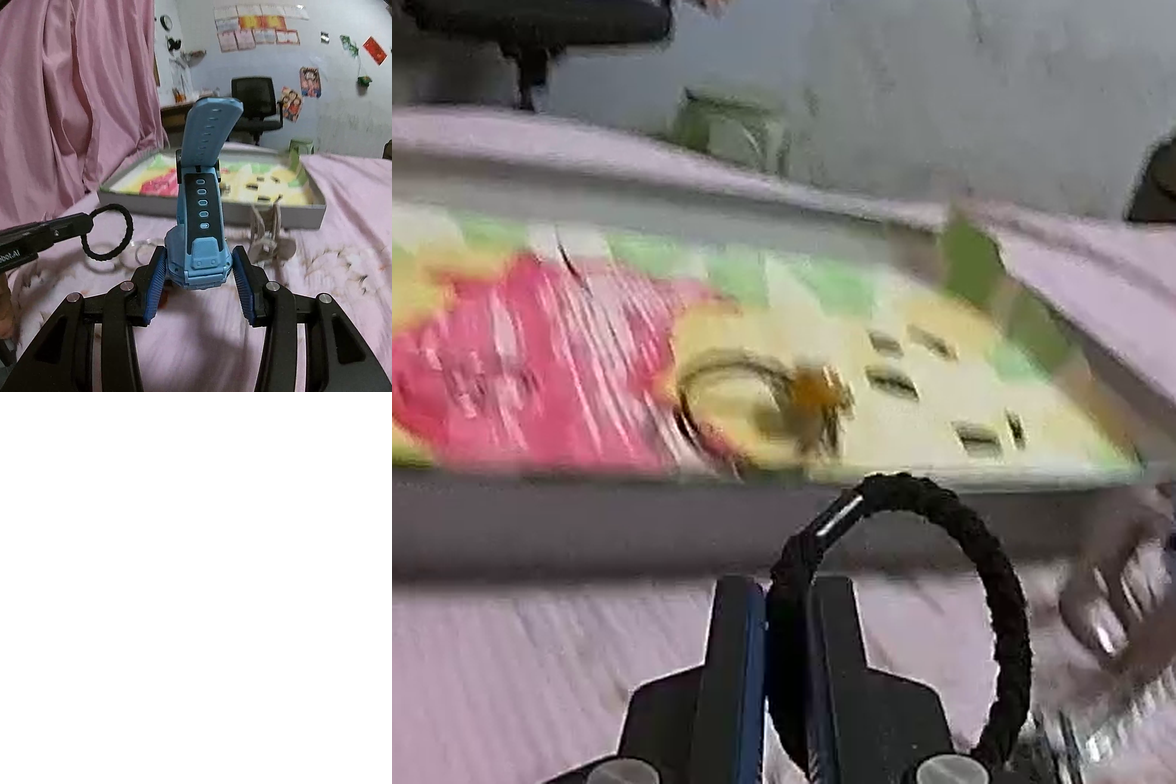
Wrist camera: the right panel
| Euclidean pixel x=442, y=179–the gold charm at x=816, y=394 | 0.21 m |
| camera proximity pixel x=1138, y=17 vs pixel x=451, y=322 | pixel x=451, y=322 |
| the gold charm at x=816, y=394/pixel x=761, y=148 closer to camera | the gold charm at x=816, y=394 |
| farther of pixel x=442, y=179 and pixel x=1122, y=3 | pixel x=1122, y=3 |
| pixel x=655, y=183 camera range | 0.44 m |
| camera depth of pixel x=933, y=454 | 0.33 m |
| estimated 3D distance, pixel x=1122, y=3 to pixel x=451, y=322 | 2.61 m |
